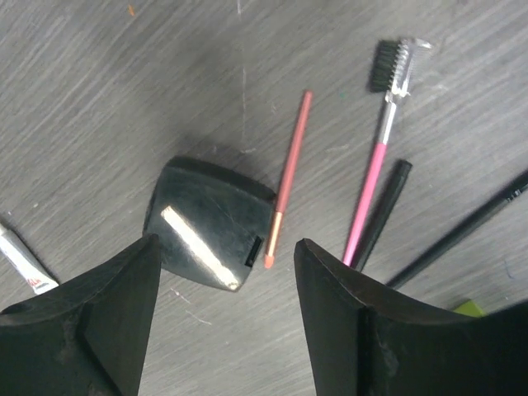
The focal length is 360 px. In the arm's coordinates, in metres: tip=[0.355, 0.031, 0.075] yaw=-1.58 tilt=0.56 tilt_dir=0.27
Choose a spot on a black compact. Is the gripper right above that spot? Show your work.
Black compact: pixel (209, 223)
Going straight down, the gripper lands at: (241, 209)
Offset right in the picture ≈ -0.017 m
Offset up in the picture ≈ -0.009 m
Picture right, in the arm's axes = (cos(yaw), sin(yaw)) = (cos(-1.58), sin(-1.58)) = (-0.009, -1.000)
Picture up, in the arm's axes = (-sin(yaw), cos(yaw)) = (1.000, -0.009)
Move = offset right * picture right + offset up * picture up = -0.017 * (-0.009, -1.000) + (-0.009) * (1.000, -0.009) = (-0.009, 0.017) m
Target = tip + move = (0.355, 0.031) + (-0.009, 0.017) = (0.346, 0.048) m
Distance to move = sqrt((-0.009)^2 + 0.017^2) = 0.019 m
Lined up (within 0.02 m)? 0.019 < 0.02, so yes
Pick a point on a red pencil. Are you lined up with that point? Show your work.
Red pencil: pixel (288, 177)
Going straight down, the gripper lands at: (241, 209)
Offset right in the picture ≈ 0.024 m
Offset up in the picture ≈ 0.014 m
Picture right, in the arm's axes = (cos(yaw), sin(yaw)) = (cos(-1.58), sin(-1.58)) = (-0.009, -1.000)
Picture up, in the arm's axes = (-sin(yaw), cos(yaw)) = (1.000, -0.009)
Move = offset right * picture right + offset up * picture up = 0.024 * (-0.009, -1.000) + 0.014 * (1.000, -0.009) = (0.014, -0.024) m
Target = tip + move = (0.355, 0.031) + (0.014, -0.024) = (0.369, 0.007) m
Distance to move = sqrt(0.014^2 + (-0.024)^2) = 0.028 m
Lined up (within 0.02 m)? 0.028 >= 0.02, so no
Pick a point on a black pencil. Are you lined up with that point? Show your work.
Black pencil: pixel (482, 216)
Going straight down, the gripper lands at: (241, 209)
Offset right in the picture ≈ 0.128 m
Offset up in the picture ≈ -0.003 m
Picture right, in the arm's axes = (cos(yaw), sin(yaw)) = (cos(-1.58), sin(-1.58)) = (-0.009, -1.000)
Picture up, in the arm's axes = (-sin(yaw), cos(yaw)) = (1.000, -0.009)
Move = offset right * picture right + offset up * picture up = 0.128 * (-0.009, -1.000) + (-0.003) * (1.000, -0.009) = (-0.004, -0.128) m
Target = tip + move = (0.355, 0.031) + (-0.004, -0.128) = (0.351, -0.097) m
Distance to move = sqrt((-0.004)^2 + (-0.128)^2) = 0.128 m
Lined up (within 0.02 m)? 0.128 >= 0.02, so no
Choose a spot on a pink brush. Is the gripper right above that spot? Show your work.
Pink brush: pixel (374, 177)
Going straight down, the gripper lands at: (241, 209)
Offset right in the picture ≈ 0.069 m
Offset up in the picture ≈ 0.017 m
Picture right, in the arm's axes = (cos(yaw), sin(yaw)) = (cos(-1.58), sin(-1.58)) = (-0.009, -1.000)
Picture up, in the arm's axes = (-sin(yaw), cos(yaw)) = (1.000, -0.009)
Move = offset right * picture right + offset up * picture up = 0.069 * (-0.009, -1.000) + 0.017 * (1.000, -0.009) = (0.016, -0.069) m
Target = tip + move = (0.355, 0.031) + (0.016, -0.069) = (0.371, -0.038) m
Distance to move = sqrt(0.016^2 + (-0.069)^2) = 0.071 m
Lined up (within 0.02 m)? 0.071 >= 0.02, so no
